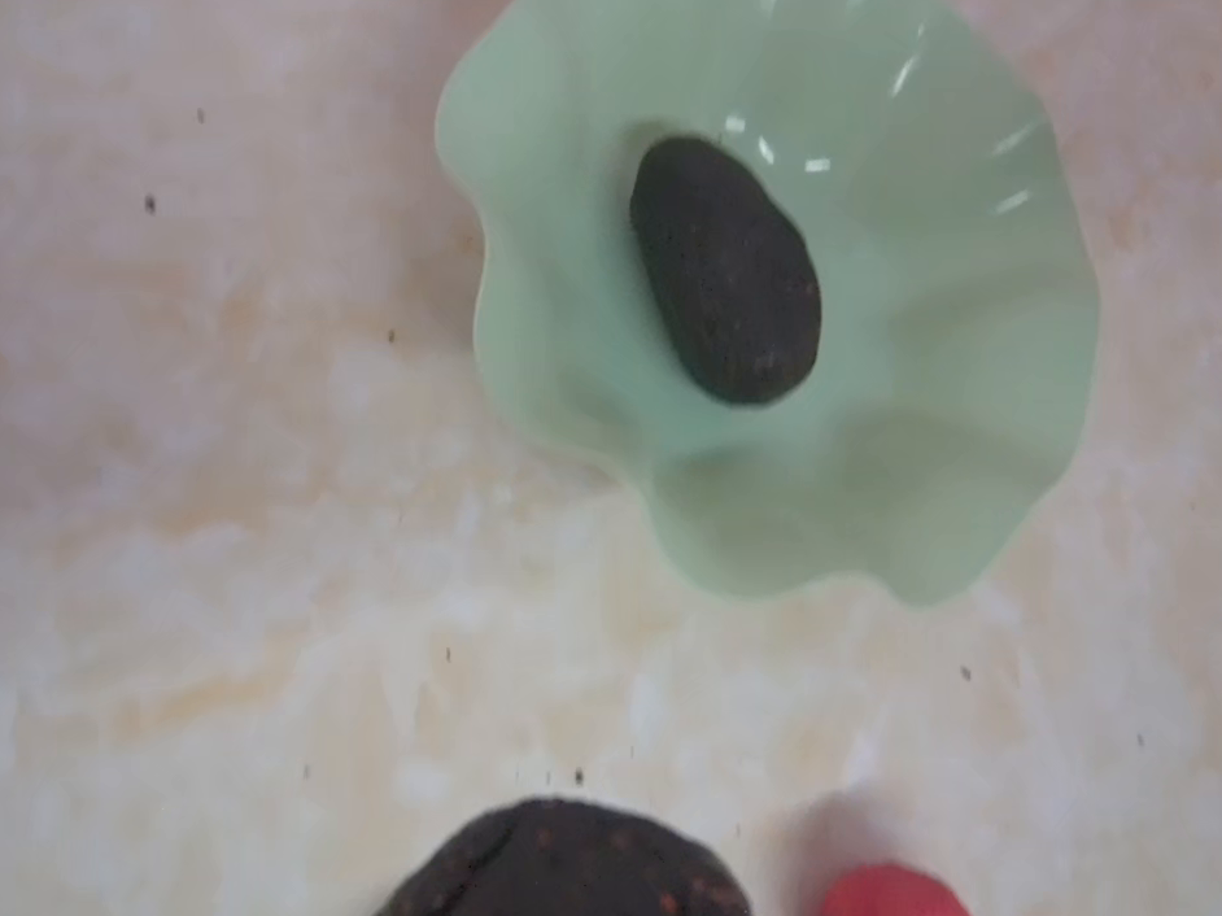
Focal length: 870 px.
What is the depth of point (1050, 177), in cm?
31.0
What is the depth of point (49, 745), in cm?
24.3
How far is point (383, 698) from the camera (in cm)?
27.0
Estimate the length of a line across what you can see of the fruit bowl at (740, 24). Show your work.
Real size ≈ 22.0 cm
Edge pixels: (503, 11), (1049, 487)
Size in the image = √((1049 - 503)² + (487 - 11)²) = 724 px
